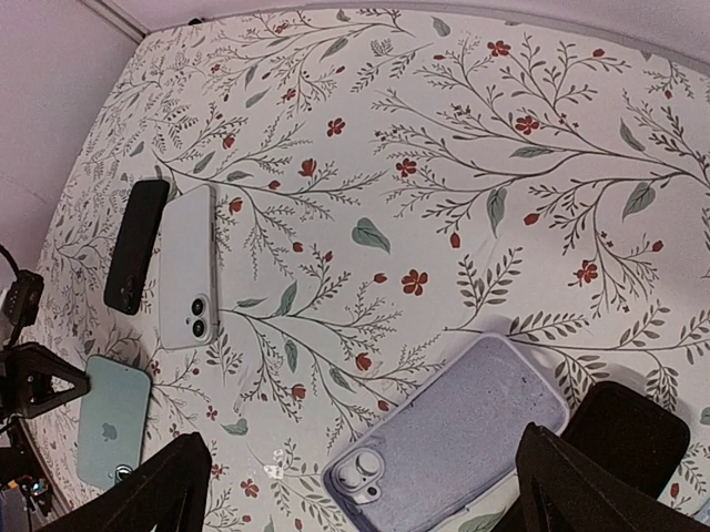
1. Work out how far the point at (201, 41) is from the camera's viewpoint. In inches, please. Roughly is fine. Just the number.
16
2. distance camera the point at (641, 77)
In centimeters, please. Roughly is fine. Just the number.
20
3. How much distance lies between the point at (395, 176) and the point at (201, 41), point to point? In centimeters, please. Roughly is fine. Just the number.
37
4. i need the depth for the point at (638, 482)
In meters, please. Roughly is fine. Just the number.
0.15
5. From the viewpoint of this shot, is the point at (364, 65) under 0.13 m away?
nope
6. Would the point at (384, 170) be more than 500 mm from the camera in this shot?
nope
